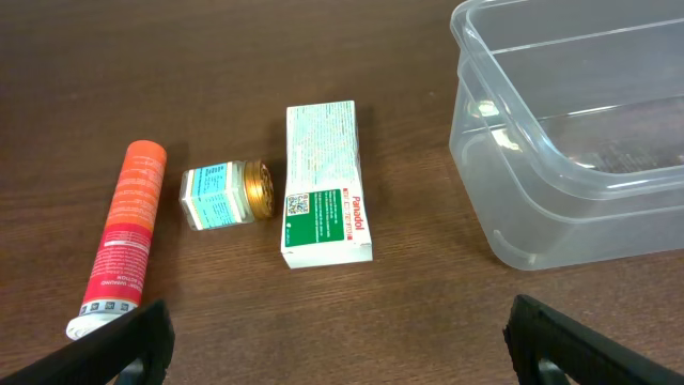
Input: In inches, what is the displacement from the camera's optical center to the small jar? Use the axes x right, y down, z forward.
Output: (-2.8, -0.1, 8.4)
